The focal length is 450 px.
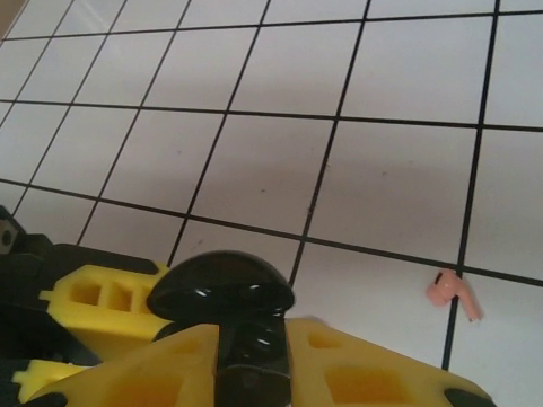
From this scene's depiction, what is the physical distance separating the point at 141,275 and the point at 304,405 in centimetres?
10.6

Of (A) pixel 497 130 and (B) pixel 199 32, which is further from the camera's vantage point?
(B) pixel 199 32

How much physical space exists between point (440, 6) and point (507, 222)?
189mm

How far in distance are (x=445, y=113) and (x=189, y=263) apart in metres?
0.247

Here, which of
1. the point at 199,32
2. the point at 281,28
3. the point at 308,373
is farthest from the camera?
the point at 199,32

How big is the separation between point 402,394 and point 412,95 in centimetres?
30.0

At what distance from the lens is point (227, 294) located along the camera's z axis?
0.445 ft

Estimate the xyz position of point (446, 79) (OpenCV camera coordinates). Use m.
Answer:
(0.128, -0.091, 0.330)

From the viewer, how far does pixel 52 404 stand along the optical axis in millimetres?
61

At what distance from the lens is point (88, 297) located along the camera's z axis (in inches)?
5.97

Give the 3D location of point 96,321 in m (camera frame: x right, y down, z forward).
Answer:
(-0.058, 0.039, 0.145)

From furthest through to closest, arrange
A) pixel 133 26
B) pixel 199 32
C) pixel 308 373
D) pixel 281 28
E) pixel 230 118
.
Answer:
pixel 133 26, pixel 199 32, pixel 281 28, pixel 230 118, pixel 308 373

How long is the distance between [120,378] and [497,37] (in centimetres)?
35.5

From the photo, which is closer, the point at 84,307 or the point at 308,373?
the point at 308,373

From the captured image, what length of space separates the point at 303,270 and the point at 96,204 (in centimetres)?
20.6

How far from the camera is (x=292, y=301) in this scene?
5.64 inches

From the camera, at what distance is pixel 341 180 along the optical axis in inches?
12.79

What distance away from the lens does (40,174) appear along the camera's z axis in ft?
1.439

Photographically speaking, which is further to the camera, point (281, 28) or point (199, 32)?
point (199, 32)

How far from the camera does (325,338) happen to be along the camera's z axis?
8.2 centimetres

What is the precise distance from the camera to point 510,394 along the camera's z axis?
0.243m

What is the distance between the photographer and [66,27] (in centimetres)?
54.0

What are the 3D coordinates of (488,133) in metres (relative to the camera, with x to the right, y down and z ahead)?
(0.144, -0.047, 0.304)
